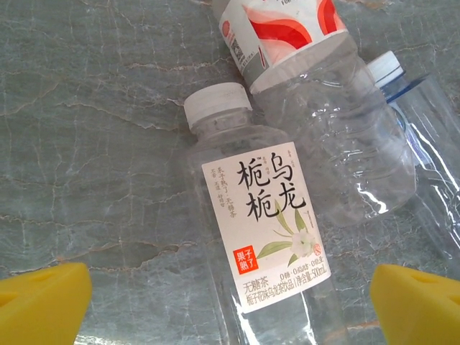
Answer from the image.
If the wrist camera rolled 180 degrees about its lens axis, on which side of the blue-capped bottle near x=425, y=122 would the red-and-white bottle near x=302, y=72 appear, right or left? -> right
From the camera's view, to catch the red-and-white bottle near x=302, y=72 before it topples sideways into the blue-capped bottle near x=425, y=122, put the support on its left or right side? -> right
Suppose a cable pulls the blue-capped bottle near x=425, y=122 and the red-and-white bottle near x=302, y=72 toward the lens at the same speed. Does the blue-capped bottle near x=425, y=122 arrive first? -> no
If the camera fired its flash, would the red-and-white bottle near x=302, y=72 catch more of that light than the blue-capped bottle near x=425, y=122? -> yes
